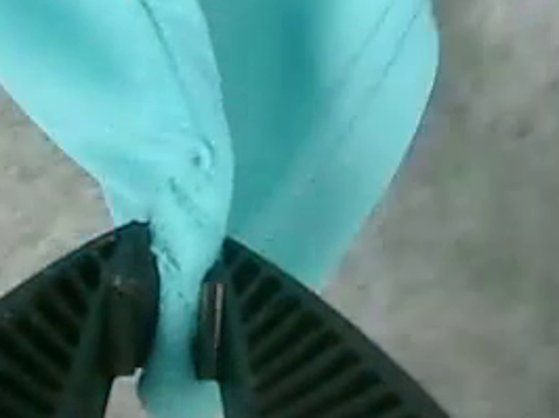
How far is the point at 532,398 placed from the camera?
1.012ft

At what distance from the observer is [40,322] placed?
109 millimetres

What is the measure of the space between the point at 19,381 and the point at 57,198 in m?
0.160

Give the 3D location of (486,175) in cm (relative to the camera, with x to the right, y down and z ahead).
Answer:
(6.0, -1.0, 28.1)

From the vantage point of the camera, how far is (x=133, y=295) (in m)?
0.121

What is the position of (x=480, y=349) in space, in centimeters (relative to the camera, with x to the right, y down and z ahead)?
(6.1, 4.2, 29.9)

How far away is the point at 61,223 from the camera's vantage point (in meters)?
0.257

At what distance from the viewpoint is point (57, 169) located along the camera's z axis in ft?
0.827

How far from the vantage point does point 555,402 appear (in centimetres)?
31.0

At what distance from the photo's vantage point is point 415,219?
0.919 feet

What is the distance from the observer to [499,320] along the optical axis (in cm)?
29.7

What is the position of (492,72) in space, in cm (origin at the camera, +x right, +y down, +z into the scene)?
(6.1, -3.9, 27.1)

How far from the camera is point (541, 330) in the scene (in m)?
0.302
